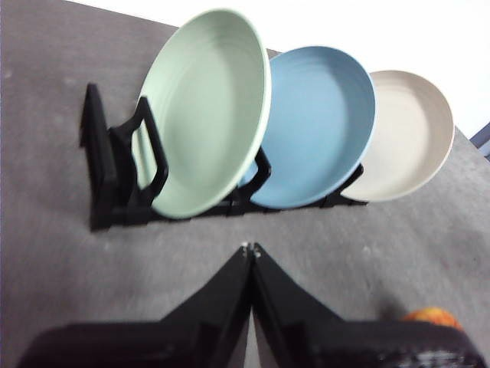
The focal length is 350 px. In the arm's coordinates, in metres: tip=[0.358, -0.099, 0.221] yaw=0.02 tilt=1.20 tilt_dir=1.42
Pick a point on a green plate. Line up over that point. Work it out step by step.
Green plate: at (205, 111)
Spot straight below the gripper: below the picture
Error right in the picture ≈ -0.007 m
Error up in the picture ≈ 0.247 m
Picture right, in the arm's axes = (cos(yaw), sin(yaw)) = (cos(0.02), sin(0.02)) = (1.000, 0.020)
Picture up, in the arm's axes = (-sin(yaw), cos(yaw)) = (-0.020, 1.000)
Move = error right · picture right + error up · picture up = -0.007 · (1.000, 0.020) + 0.247 · (-0.020, 1.000) = (-0.012, 0.247) m
Target = tip + move = (0.358, -0.099) + (-0.012, 0.247) = (0.346, 0.148) m
Distance to move = √((-0.012)² + 0.247²) = 0.247 m
Lined up before moving (within 0.02 m)? 0.247 ≥ 0.02, so no
